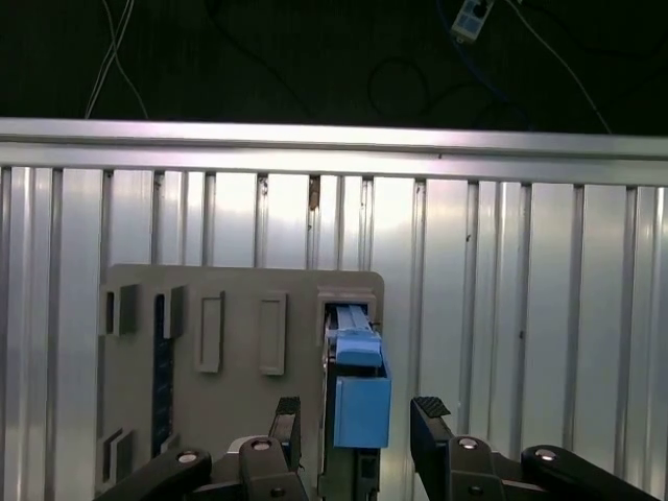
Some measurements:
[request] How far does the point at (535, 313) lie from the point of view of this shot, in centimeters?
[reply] about 31.2 centimeters
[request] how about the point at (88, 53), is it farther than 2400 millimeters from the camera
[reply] no
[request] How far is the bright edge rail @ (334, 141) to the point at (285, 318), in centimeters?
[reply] about 13.7 centimeters
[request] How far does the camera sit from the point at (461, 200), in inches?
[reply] about 12.3 inches
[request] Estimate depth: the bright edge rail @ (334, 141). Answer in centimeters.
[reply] about 31.3 centimeters
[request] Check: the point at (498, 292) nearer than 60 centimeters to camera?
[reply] yes
